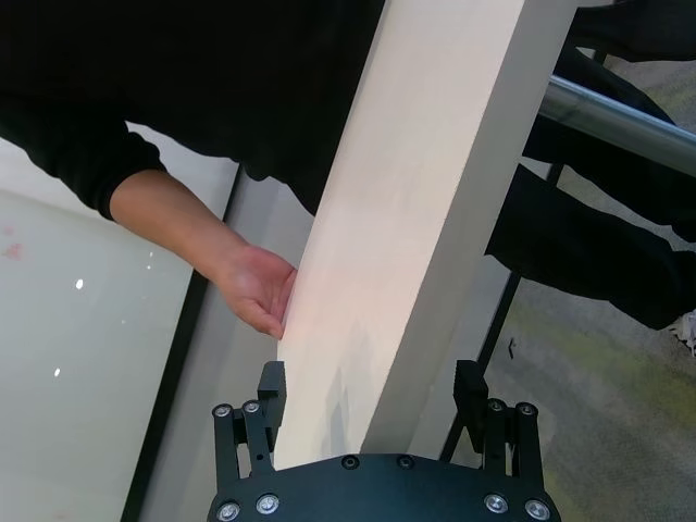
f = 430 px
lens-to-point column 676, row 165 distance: 1.1 feet.
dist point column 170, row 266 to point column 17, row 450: 2.5 feet.
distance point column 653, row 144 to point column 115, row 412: 5.1 feet.
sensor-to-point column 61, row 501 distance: 4.6 feet.
